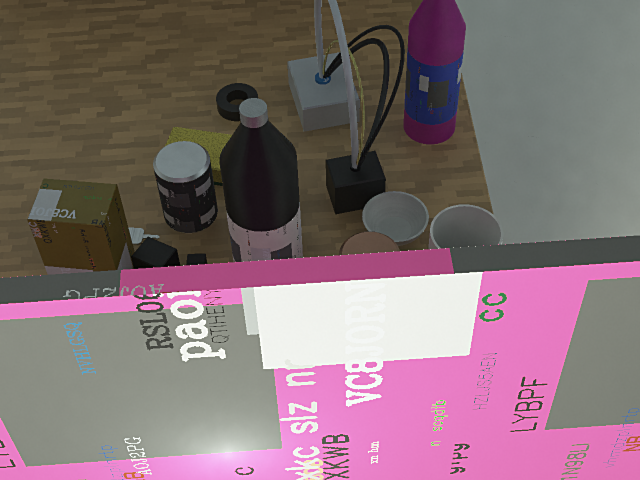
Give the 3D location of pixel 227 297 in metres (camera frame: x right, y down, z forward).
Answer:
(-0.056, 0.035, 0.633)

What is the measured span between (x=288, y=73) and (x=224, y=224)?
0.288 m

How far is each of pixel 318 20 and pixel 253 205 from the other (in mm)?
390

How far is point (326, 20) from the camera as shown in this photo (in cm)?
169.0

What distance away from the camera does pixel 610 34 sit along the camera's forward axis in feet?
9.580

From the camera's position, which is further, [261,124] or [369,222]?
[369,222]

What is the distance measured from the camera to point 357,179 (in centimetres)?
139.2

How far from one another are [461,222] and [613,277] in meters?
0.684

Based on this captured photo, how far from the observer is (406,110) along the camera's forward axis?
4.895 ft

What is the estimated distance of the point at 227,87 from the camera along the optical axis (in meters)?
1.568

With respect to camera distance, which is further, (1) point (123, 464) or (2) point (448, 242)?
(2) point (448, 242)

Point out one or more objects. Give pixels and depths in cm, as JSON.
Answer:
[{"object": "bowl", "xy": [396, 216], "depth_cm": 141.9}, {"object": "can", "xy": [186, 186], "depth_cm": 133.7}]

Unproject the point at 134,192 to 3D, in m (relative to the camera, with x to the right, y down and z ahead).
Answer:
(-0.260, -0.067, 1.464)

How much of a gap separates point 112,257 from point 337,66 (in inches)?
18.27

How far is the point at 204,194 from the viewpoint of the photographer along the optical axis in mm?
1366

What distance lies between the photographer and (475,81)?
2.812 m

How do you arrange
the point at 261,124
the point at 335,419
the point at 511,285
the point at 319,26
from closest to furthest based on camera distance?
the point at 511,285 → the point at 335,419 → the point at 261,124 → the point at 319,26

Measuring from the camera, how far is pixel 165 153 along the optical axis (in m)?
1.358
